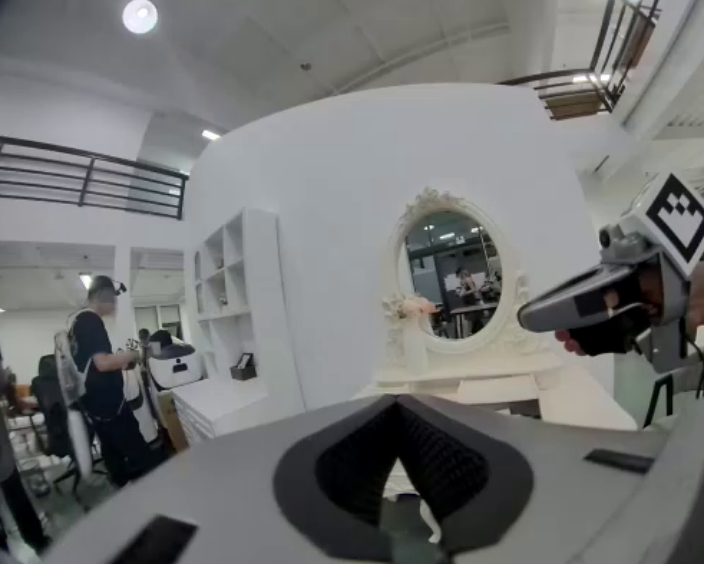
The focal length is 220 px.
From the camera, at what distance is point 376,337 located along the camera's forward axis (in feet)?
3.41

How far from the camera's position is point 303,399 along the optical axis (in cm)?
134.8

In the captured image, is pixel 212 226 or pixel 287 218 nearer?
pixel 287 218

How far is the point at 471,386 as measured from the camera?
23.49 inches

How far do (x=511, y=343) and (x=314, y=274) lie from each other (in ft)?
3.46

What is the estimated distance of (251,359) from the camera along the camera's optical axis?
1.62m

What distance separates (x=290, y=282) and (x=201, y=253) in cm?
94.6

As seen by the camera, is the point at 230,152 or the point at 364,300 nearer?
the point at 364,300

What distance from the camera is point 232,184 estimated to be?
1.93 metres

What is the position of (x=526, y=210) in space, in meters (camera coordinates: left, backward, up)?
(-0.662, -0.649, 0.286)

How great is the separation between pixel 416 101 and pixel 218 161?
93.38 inches

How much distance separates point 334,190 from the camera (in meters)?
1.19

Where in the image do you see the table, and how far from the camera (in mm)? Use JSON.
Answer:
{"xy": [489, 382], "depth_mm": 586}

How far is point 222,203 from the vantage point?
201.6 centimetres

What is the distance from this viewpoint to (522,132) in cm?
63.5

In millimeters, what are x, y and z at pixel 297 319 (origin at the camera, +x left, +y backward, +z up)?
(346, -1354, -233)

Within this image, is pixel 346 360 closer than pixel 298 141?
Yes

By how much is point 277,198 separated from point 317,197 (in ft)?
1.35
